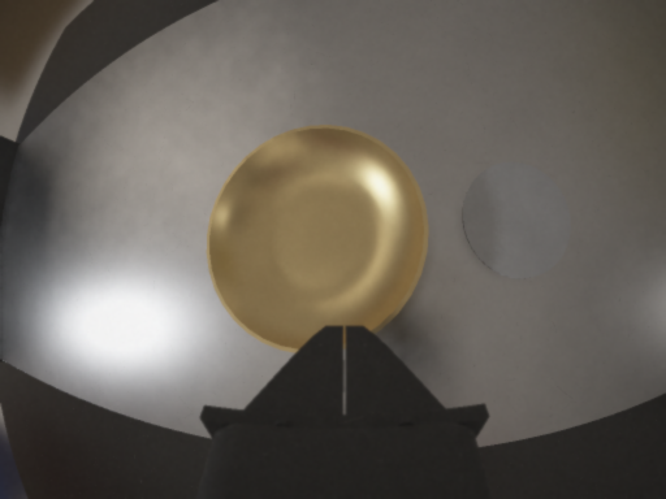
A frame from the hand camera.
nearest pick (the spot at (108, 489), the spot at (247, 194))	the spot at (247, 194)
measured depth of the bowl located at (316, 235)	0.236 meters
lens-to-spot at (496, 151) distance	0.213 meters
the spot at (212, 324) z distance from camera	0.253 meters
